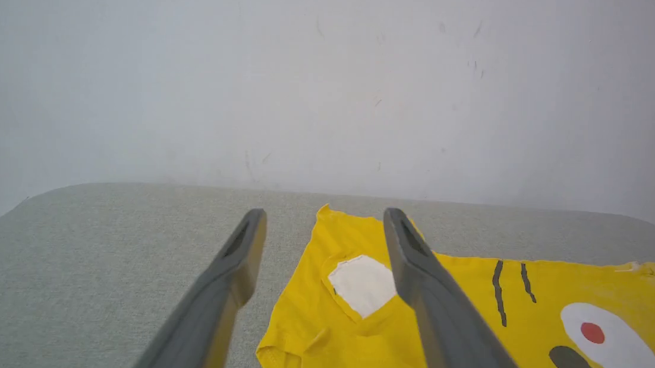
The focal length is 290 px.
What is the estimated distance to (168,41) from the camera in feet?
1.502

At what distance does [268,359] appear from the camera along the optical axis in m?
0.214

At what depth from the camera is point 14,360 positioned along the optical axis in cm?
20.4

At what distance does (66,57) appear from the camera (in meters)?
0.463

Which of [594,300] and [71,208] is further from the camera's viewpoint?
[71,208]

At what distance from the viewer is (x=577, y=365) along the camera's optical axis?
22.8 cm

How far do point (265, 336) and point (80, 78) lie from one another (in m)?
0.538

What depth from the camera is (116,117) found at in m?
0.529

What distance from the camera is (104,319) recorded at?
23.7cm

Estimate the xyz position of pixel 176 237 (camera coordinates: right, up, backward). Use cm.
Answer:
(-16.9, -6.0, -33.4)

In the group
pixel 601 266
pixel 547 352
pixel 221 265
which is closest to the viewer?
pixel 221 265

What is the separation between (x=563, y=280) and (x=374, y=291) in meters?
0.219

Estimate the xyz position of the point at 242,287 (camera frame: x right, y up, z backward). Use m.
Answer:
(-0.023, -0.028, -0.081)

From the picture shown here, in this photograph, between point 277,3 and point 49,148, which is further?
point 49,148

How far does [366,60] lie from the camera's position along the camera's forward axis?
48.5 cm

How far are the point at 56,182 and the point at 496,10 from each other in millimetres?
888

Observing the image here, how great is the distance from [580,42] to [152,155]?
31.92 inches

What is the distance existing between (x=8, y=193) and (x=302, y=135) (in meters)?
0.646

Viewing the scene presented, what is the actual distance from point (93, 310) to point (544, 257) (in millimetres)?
476

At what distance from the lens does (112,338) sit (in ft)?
0.733

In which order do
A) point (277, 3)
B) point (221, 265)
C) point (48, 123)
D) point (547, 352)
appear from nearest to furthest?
point (221, 265) < point (547, 352) < point (277, 3) < point (48, 123)

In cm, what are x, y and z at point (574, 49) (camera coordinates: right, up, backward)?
(43.6, 23.8, -48.4)

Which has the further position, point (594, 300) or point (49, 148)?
point (49, 148)
